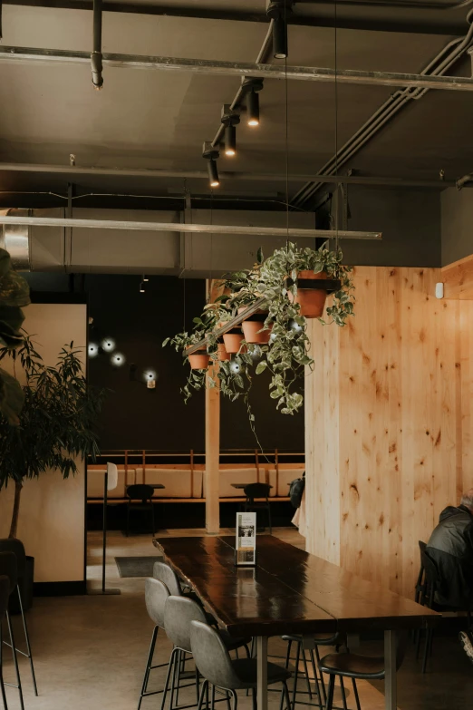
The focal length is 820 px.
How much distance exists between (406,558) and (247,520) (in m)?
2.39

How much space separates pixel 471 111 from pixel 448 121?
0.20m

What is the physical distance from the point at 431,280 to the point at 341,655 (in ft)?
12.6

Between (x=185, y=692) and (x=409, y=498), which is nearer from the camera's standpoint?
(x=185, y=692)

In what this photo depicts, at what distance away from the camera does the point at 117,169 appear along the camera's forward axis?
21.0ft

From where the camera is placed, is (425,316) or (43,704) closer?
(43,704)

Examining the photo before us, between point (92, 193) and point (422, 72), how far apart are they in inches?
148

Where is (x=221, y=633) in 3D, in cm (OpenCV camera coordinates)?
(-9, 164, 483)

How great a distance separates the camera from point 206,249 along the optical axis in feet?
23.9

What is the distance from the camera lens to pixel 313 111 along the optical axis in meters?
5.48

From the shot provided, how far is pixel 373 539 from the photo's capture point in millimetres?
6695

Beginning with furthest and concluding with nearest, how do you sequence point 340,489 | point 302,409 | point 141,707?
point 302,409
point 340,489
point 141,707

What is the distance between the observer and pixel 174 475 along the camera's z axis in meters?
13.4

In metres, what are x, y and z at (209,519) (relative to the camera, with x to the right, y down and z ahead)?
(-0.39, 2.42, 12.03)

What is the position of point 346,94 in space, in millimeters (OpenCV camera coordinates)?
(697, -1645, 5168)

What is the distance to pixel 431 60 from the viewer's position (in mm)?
4609

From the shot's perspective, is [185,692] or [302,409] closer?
[185,692]

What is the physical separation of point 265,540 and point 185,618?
1987 millimetres

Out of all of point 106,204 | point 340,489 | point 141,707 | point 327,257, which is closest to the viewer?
point 327,257

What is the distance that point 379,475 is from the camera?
22.2ft

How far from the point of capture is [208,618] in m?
5.10

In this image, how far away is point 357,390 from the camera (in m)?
6.78

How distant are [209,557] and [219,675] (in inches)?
62.6
